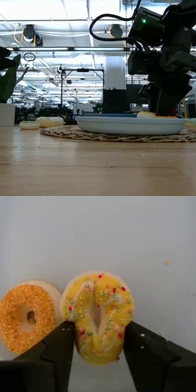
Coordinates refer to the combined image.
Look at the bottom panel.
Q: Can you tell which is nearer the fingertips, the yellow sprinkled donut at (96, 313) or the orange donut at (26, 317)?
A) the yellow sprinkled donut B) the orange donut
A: A
